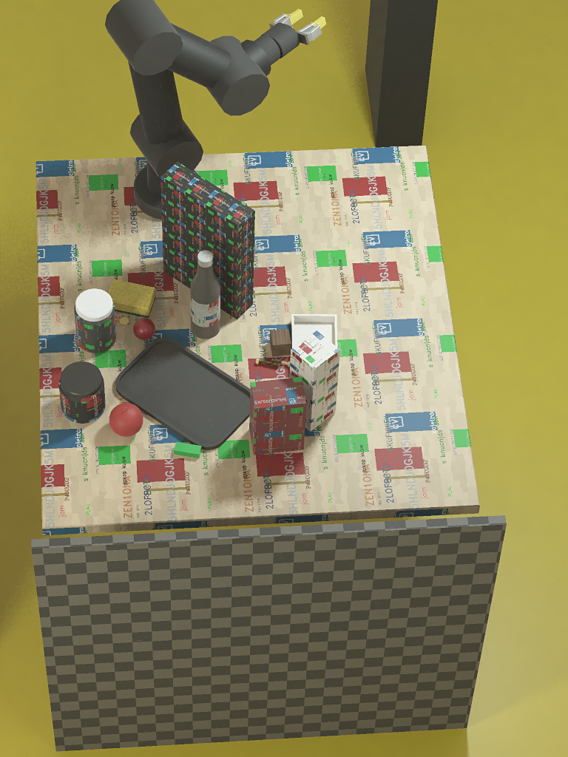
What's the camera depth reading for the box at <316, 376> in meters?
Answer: 4.41
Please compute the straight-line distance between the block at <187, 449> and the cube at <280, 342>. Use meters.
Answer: 0.31
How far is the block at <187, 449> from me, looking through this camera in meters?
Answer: 4.50
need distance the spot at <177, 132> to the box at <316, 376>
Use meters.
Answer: 0.64
